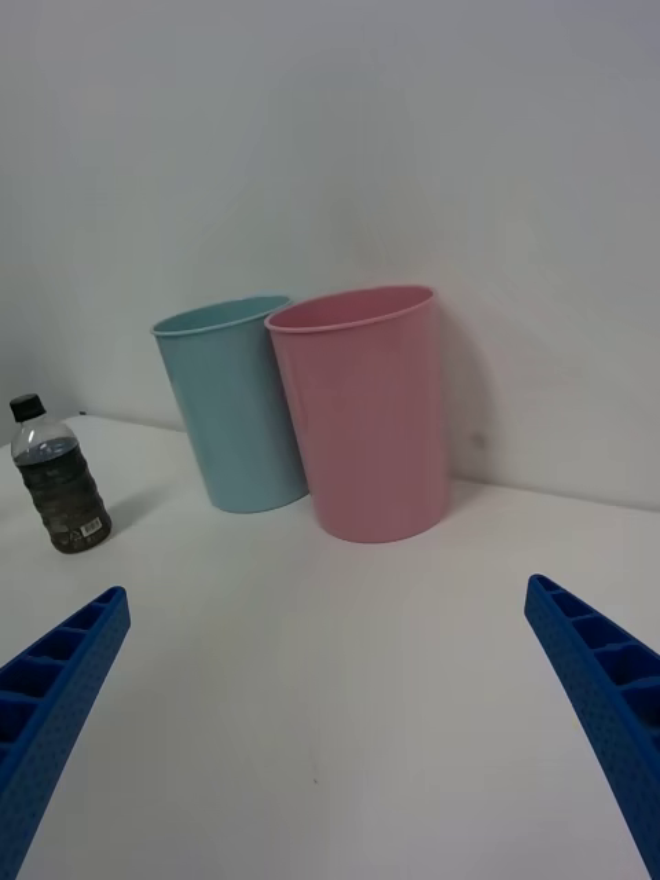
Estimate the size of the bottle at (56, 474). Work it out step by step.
Real size ≈ 18.6 cm
Edge pixels: (21, 396), (90, 547)
Size in the image = √((90 - 21)² + (547 - 396)²) = 166 px
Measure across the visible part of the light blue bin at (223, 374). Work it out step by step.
Real size ≈ 26.7 cm
Edge pixels: (219, 303), (252, 511)
Size in the image = √((252 - 219)² + (511 - 303)²) = 211 px
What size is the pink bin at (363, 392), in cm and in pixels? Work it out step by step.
Real size ≈ 26.4 cm
Edge pixels: (346, 292), (407, 535)
Size in the image = √((407 - 346)² + (535 - 292)²) = 251 px
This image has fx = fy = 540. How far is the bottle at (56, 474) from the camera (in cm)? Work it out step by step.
Distance from the camera = focal length × real size / size in the image = 540 × 18.6 / 166 = 60.5 cm
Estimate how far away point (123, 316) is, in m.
0.87
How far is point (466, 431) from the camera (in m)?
0.59
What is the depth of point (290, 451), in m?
0.62
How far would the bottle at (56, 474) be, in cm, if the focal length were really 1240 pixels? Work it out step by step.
Distance from the camera = focal length × real size / size in the image = 1240 × 18.6 / 166 = 138.9 cm
